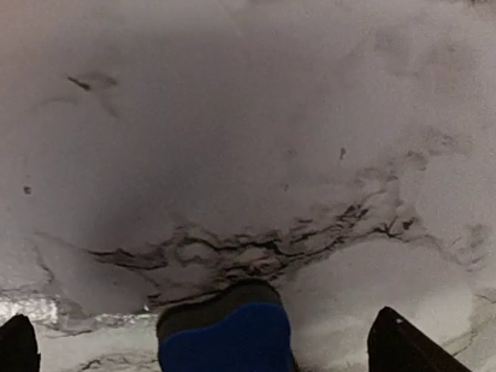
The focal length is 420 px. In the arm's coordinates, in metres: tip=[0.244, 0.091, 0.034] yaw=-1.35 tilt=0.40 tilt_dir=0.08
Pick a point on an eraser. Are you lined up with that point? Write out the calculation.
Eraser: pixel (236, 361)
Where the gripper would land: (202, 328)
Error right in the image ~ 0.009 m
Error up in the image ~ -0.010 m
Image right, in the arm's axes = (cos(yaw), sin(yaw)) = (cos(-1.35), sin(-1.35)) = (0.219, -0.976)
Image up, in the arm's axes = (-sin(yaw), cos(yaw)) = (0.976, 0.219)
Move = error right * image right + error up * image up = 0.009 * (0.219, -0.976) + (-0.010) * (0.976, 0.219) = (-0.008, -0.011) m
Target = tip + move = (0.244, 0.091) + (-0.008, -0.011) = (0.236, 0.080) m
Distance to move = sqrt((-0.008)**2 + (-0.011)**2) = 0.014 m
Lined up (within 0.02 m)? 0.014 < 0.02, so yes
